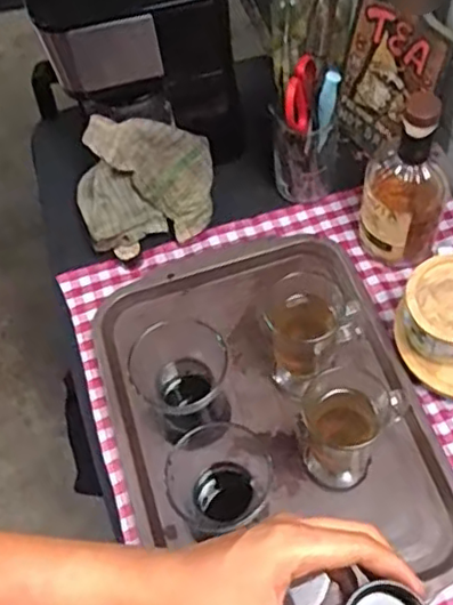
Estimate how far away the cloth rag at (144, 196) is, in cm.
82.9
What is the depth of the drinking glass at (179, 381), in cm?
69.0
